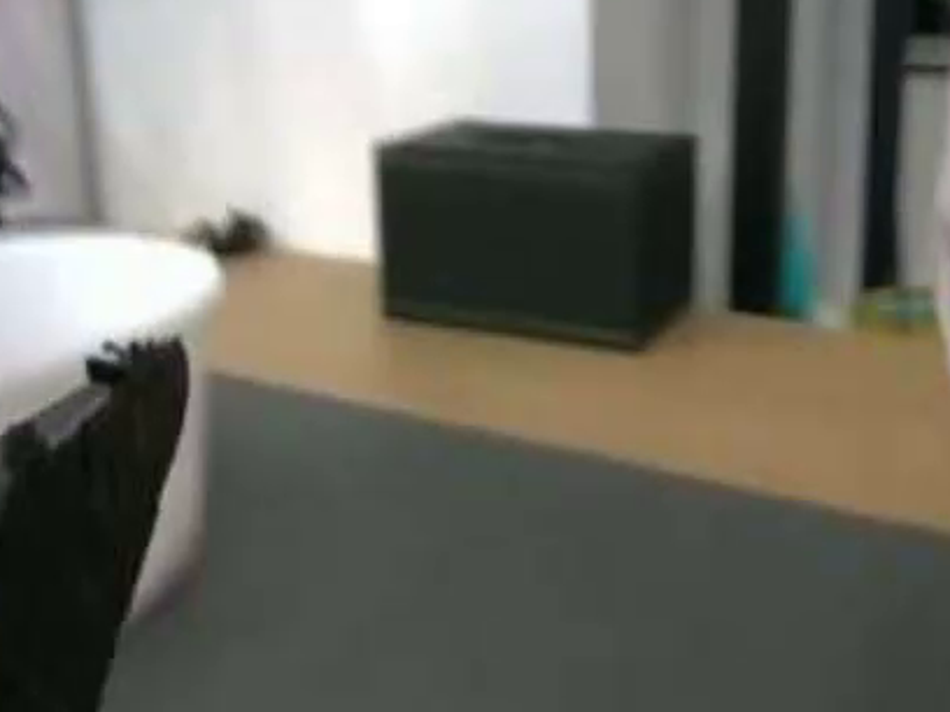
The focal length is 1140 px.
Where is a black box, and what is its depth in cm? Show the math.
Pixel: (518, 231)
Endpoints: (380, 224), (691, 243)
Size in pixels = sqrt((691 - 380)^2 + (243 - 224)^2) = 312 px
Real size: about 21.9 cm
Distance from the camera = focal length * real size / size in pixels = 1140 * 21.9 / 312 = 80.0 cm
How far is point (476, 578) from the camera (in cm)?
49.6
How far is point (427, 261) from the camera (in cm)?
80.2
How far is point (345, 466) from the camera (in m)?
0.60
